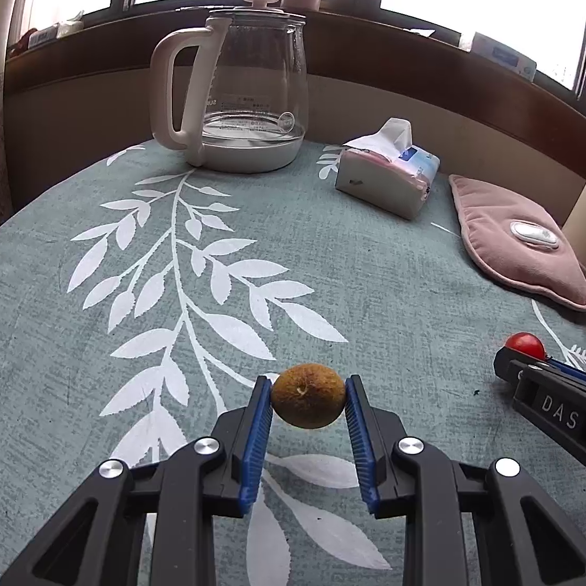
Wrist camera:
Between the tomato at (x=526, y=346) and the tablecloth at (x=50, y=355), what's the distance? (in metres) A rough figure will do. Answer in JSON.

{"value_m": 0.27}

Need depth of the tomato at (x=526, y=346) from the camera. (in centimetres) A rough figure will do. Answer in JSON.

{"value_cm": 16}

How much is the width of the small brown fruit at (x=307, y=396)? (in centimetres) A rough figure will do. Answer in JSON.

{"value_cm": 3}

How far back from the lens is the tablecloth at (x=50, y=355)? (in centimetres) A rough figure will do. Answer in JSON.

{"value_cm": 13}

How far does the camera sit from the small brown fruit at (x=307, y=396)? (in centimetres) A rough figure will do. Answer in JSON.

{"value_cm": 11}

